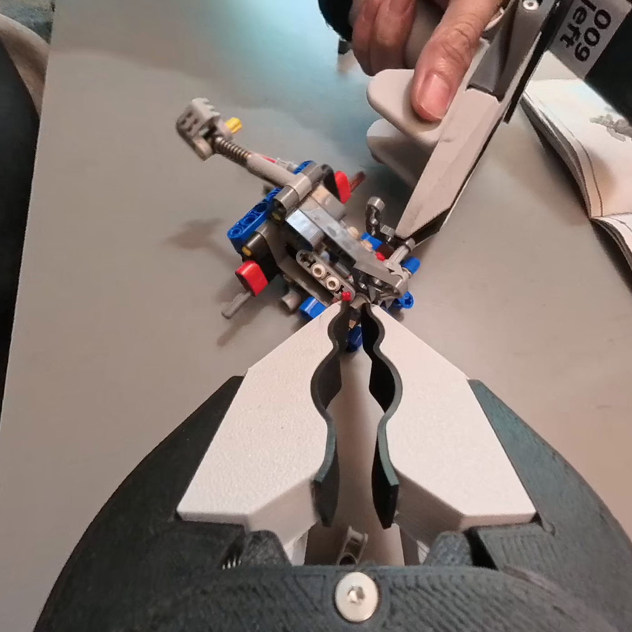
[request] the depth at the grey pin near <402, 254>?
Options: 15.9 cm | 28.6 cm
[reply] 15.9 cm
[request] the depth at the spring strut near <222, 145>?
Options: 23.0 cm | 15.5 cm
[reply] 15.5 cm
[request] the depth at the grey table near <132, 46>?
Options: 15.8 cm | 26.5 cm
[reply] 26.5 cm
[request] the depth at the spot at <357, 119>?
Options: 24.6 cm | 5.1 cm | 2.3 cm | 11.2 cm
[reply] 24.6 cm
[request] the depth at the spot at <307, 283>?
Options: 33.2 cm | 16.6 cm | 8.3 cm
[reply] 16.6 cm
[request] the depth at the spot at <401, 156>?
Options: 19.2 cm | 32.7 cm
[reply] 19.2 cm
